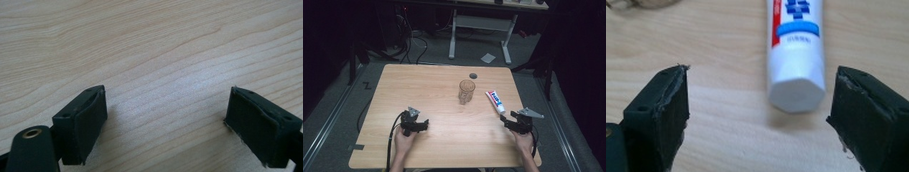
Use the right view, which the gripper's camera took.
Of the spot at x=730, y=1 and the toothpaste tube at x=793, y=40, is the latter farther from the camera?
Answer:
No.
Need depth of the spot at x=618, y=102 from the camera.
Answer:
19.2 centimetres.
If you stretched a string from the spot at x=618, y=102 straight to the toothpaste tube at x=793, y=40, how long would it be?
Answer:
14.1 centimetres.
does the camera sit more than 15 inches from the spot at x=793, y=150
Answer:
No.
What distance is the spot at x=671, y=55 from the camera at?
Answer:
21.9 centimetres.
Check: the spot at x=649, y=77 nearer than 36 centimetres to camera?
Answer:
Yes.
